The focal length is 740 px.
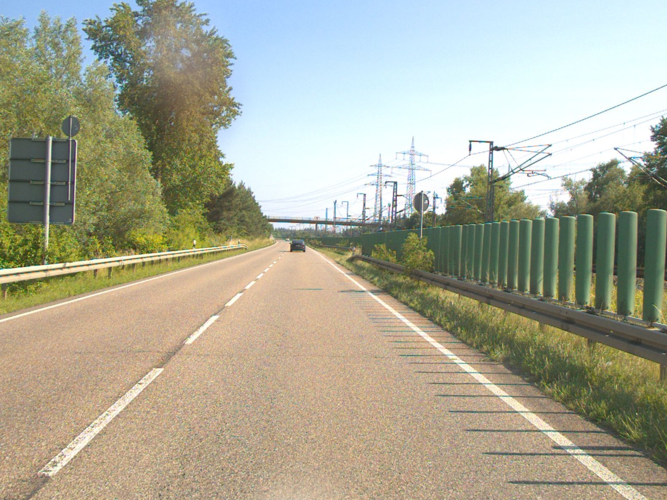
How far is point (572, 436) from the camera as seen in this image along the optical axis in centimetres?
592

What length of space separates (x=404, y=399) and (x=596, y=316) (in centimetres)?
311

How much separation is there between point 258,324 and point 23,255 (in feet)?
38.8

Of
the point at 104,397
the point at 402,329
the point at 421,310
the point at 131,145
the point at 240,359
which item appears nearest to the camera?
the point at 104,397

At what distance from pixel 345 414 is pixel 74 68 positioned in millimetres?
37655

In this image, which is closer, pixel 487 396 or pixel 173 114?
pixel 487 396

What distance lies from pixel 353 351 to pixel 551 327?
333 centimetres

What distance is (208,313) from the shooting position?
49.2 ft

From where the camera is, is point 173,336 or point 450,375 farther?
point 173,336

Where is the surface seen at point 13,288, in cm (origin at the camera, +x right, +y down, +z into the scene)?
(-824, 94, 1885)

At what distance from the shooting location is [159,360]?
920cm

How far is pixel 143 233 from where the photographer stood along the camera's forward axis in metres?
42.6

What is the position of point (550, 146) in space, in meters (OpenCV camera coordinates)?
(14.80, -6.72, 50.21)

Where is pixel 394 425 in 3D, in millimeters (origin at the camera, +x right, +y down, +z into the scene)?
(502, 1388, 6134)

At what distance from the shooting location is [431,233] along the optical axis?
2221cm

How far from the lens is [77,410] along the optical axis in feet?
21.3

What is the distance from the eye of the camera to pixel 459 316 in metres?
13.7

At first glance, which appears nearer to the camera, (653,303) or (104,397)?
(104,397)

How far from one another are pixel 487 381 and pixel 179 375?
3.42m

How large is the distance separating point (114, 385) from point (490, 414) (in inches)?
150

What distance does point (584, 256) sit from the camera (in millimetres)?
10243

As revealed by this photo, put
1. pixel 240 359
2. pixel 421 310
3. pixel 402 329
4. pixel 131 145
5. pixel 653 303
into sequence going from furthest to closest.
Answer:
1. pixel 131 145
2. pixel 421 310
3. pixel 402 329
4. pixel 240 359
5. pixel 653 303

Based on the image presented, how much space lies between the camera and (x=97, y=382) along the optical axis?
786 cm
